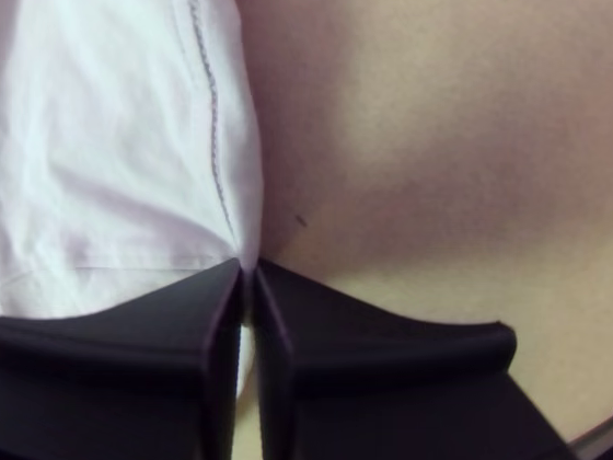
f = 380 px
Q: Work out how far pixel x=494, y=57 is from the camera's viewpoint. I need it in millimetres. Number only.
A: 84
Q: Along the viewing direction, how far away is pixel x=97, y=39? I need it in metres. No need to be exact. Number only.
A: 0.09
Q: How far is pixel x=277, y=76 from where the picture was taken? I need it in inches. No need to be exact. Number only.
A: 4
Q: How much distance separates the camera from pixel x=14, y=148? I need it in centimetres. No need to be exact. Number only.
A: 12
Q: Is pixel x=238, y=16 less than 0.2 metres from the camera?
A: Yes.
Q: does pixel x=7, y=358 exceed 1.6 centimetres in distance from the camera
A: Yes.
